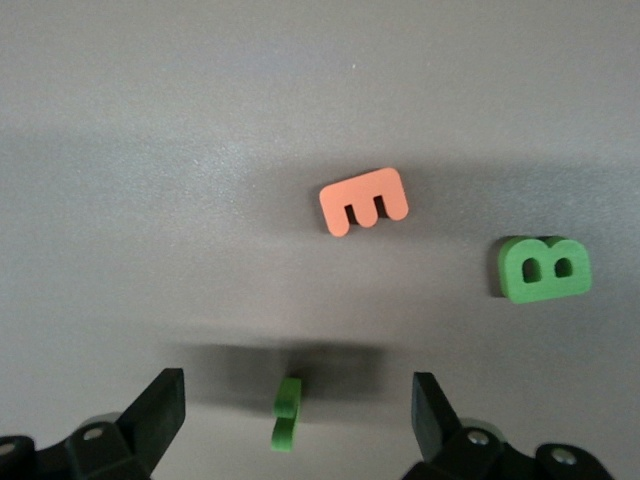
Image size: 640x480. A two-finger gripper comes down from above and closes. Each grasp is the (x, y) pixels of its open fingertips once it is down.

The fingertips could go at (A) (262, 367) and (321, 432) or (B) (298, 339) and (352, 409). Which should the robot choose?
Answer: A

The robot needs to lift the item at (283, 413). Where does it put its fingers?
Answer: [[253, 399], [326, 403]]

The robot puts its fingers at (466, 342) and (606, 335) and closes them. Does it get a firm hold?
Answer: No

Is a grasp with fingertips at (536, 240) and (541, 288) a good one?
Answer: No

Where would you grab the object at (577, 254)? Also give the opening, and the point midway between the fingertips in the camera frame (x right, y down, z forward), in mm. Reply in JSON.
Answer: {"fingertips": [[533, 205], [544, 320]], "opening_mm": 48, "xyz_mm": [86, 8, 154]}

